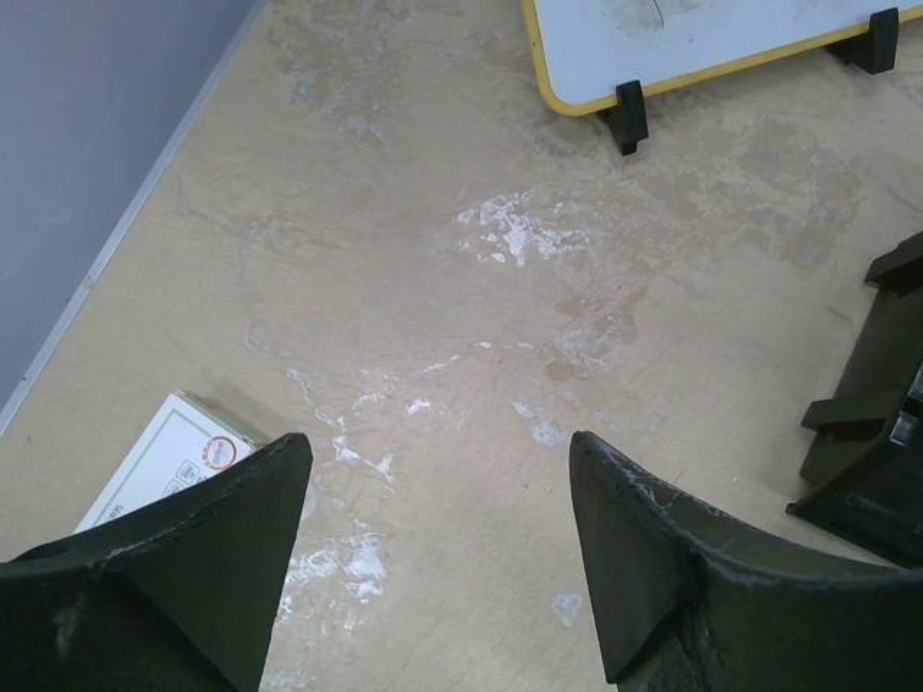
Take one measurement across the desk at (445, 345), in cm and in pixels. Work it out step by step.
True span ≈ 46.5 cm
Opposite edges: (59, 345), (851, 345)
Apparent span = 851 - 59 = 792 px
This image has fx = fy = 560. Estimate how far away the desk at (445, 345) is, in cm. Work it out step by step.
Depth = focal length × true span / apparent span = 560 × 46.5 / 792 = 32.9 cm
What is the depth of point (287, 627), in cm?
30.2
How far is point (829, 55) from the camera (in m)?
0.34
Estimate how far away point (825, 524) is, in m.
0.26
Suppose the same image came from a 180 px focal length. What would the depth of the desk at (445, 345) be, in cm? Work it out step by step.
Depth = focal length × true span / apparent span = 180 × 46.5 / 792 = 10.6 cm
